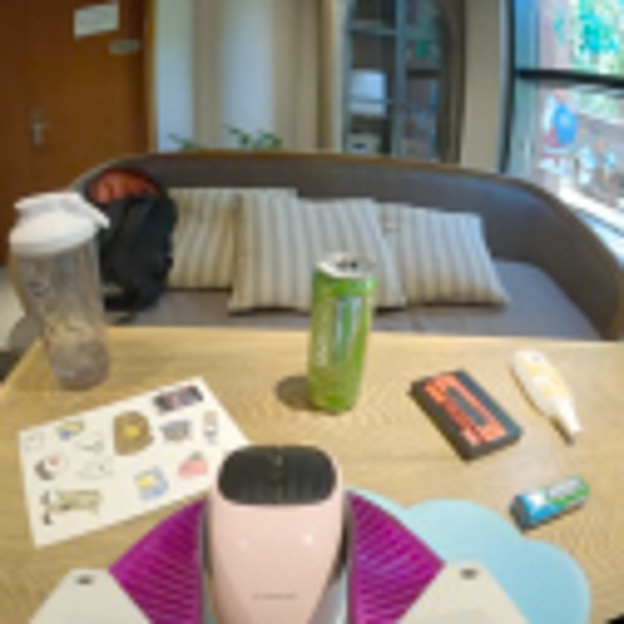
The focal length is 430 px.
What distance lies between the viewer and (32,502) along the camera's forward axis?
29.3 centimetres

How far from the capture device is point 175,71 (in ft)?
8.03

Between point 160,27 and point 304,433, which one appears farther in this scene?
point 160,27

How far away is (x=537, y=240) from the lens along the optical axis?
1.45m

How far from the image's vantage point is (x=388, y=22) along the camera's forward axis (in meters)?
2.18

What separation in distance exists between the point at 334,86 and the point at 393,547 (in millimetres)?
2582

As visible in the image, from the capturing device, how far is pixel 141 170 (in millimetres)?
1443

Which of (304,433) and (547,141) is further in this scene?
(547,141)

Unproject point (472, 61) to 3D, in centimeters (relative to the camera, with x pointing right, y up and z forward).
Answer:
(103.0, 154.7, 221.1)

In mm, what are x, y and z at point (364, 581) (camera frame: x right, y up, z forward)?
(15, -67, 93)

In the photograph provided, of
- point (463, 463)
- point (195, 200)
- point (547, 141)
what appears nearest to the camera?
point (463, 463)

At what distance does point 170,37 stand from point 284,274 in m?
2.24

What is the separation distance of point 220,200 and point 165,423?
109.1 centimetres

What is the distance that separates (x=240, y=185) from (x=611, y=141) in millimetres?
1626

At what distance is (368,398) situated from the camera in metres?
0.47

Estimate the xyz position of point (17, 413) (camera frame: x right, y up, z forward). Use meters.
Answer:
(-0.325, -0.110, 0.390)

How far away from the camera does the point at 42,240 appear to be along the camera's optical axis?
346 millimetres

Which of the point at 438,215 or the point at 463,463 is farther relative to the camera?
the point at 438,215

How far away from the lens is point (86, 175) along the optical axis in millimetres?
1356

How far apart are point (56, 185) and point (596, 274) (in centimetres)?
322.3

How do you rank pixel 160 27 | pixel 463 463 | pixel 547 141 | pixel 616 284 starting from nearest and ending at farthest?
pixel 463 463 < pixel 616 284 < pixel 547 141 < pixel 160 27

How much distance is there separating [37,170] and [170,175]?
1.92 m

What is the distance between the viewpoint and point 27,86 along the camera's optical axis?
2.27 metres
